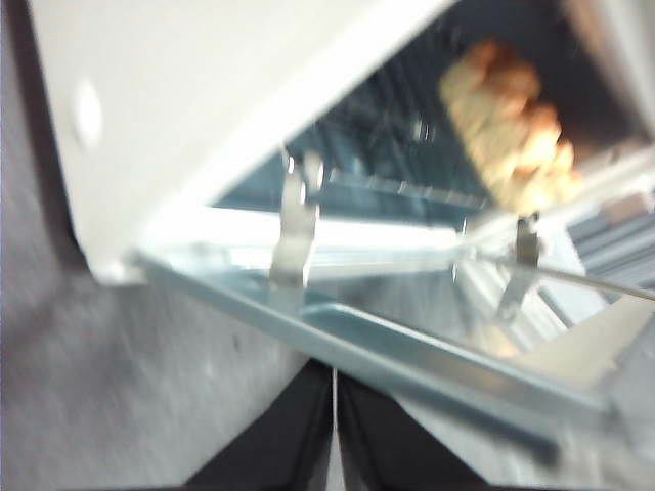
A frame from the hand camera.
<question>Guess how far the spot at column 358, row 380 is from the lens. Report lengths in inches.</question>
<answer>3.7</answer>
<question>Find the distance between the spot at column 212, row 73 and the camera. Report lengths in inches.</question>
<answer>4.4</answer>
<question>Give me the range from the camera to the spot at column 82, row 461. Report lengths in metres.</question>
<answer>0.163</answer>
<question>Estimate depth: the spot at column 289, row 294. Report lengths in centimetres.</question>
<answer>13.1</answer>
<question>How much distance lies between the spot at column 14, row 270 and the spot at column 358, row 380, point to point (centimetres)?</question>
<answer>14.8</answer>
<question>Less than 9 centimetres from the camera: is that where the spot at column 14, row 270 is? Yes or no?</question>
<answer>no</answer>
